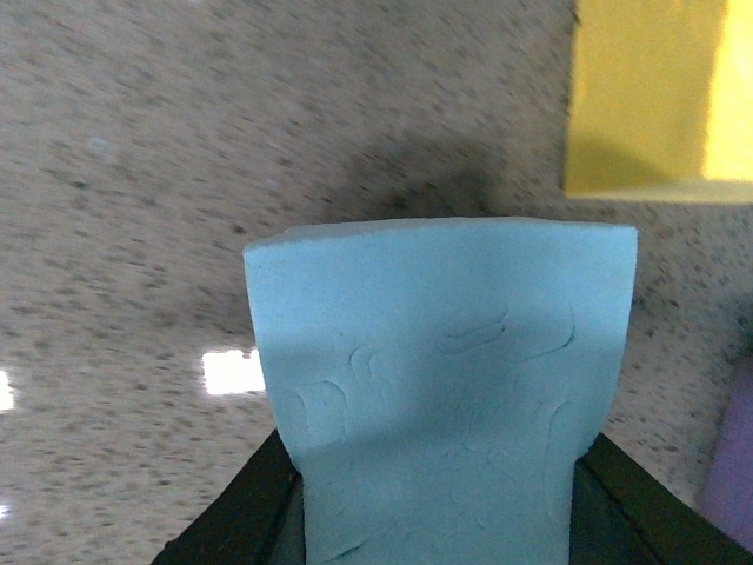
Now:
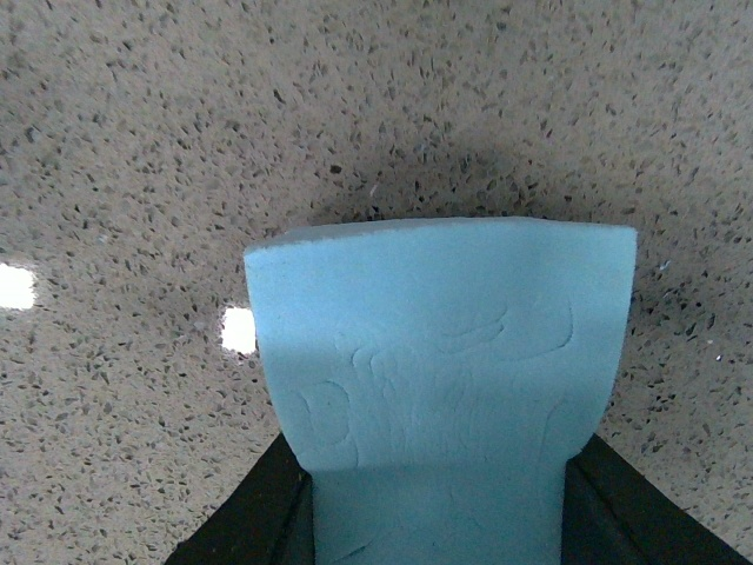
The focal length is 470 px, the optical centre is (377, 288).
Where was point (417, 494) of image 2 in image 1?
moved
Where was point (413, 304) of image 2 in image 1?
moved
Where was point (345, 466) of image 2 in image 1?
moved
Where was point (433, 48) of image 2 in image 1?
out of view
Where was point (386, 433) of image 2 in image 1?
moved
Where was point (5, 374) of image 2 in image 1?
out of view
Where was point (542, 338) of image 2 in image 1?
moved
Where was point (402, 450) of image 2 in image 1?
moved
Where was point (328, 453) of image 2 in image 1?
moved
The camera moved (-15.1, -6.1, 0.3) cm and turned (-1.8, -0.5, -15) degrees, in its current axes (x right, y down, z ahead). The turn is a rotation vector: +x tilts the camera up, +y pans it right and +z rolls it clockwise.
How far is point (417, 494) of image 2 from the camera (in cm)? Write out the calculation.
Same point in image 1: it moved, so can't triangulate
Estimated depth ≈ 7.4 cm
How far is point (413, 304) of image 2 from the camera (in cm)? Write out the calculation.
Same point in image 1: it moved, so can't triangulate
Estimated depth ≈ 7.0 cm
